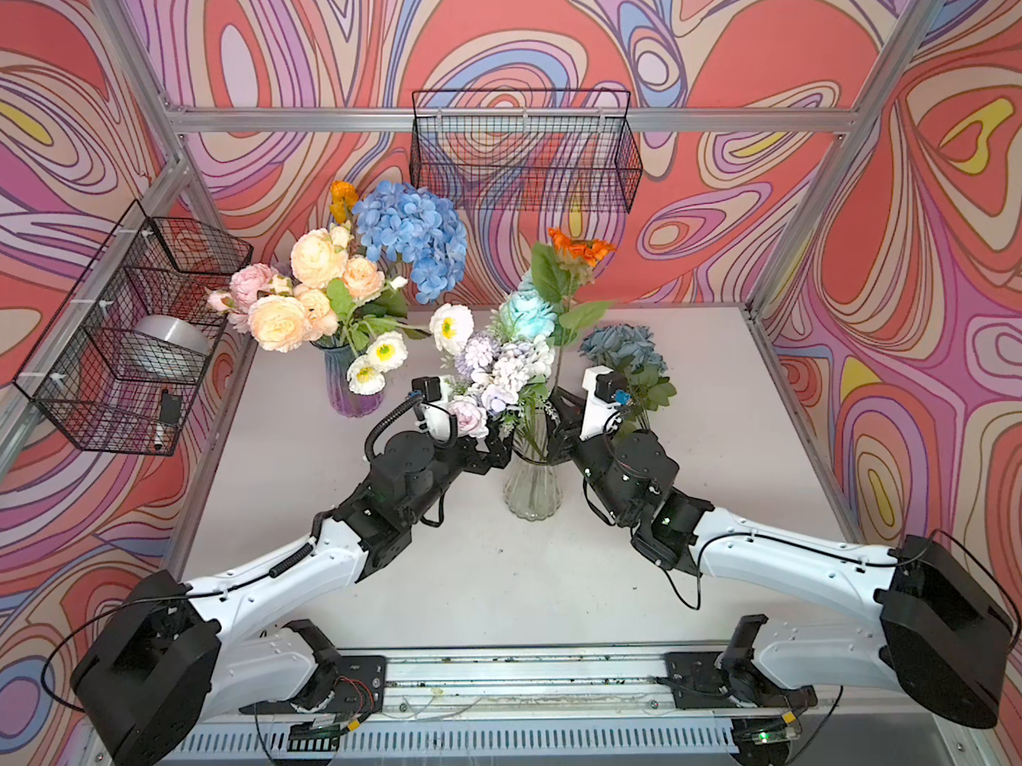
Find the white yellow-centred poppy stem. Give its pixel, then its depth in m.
(452, 325), 0.620 m
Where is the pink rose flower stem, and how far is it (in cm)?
(244, 282), 70.7 cm
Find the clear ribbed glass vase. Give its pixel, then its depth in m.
(533, 490), 0.866 m
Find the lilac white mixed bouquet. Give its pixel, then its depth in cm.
(499, 373), 63.9 cm
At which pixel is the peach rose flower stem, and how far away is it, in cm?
(364, 278), 73.9 cm
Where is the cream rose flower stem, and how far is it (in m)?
(318, 258), 0.695 m
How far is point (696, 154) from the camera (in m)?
1.015
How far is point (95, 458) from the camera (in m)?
0.763
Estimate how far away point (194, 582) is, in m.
0.456
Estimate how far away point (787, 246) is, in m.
1.145
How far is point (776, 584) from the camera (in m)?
0.526
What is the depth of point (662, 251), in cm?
117.7
